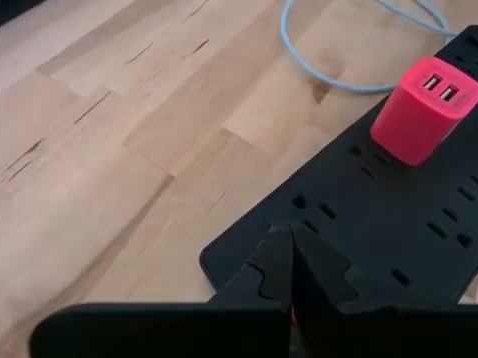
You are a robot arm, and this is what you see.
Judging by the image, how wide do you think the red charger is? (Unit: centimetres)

Approximately 3.6 centimetres

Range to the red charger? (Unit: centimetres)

Approximately 16.6 centimetres

